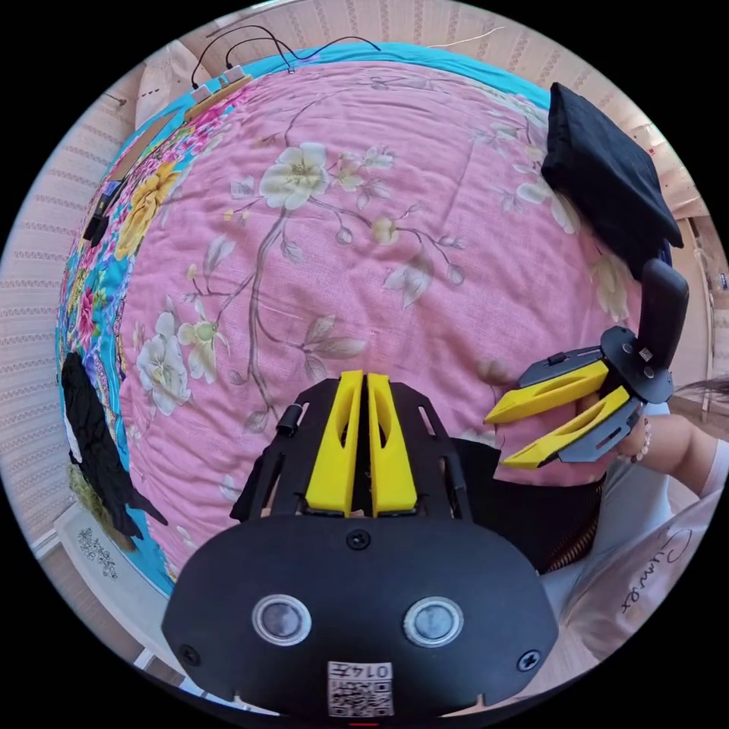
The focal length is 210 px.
Of the point at (336,552) and the point at (508,283), nearest the camera position is the point at (336,552).
distance from the point at (453,189) to the point at (430,316) is roughly 151 mm
From the viewpoint of this photo, the point at (252,323) is 185 mm away.
The distance between the lens and the point at (453,189) is 167 mm.
From the viewpoint of this photo, the point at (357,264) is 180 mm away.
